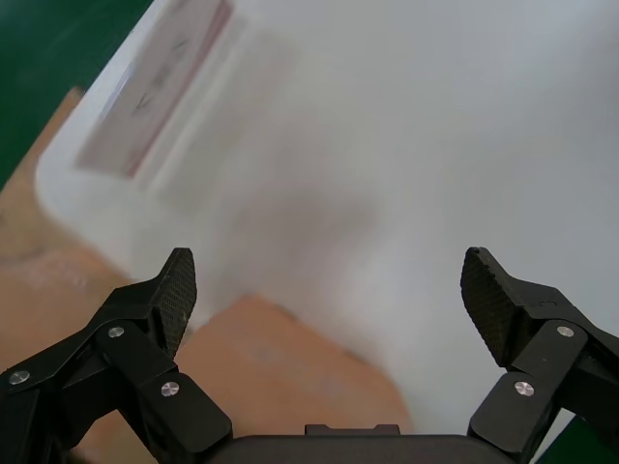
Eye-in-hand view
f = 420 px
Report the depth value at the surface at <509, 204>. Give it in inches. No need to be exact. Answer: 17 in.
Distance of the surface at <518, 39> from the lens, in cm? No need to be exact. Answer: 41 cm.
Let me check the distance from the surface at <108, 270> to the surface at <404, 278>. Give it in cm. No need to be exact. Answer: 29 cm.
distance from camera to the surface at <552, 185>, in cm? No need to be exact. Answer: 43 cm.
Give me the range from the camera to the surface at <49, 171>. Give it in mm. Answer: 401 mm.
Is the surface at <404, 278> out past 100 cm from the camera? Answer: No.
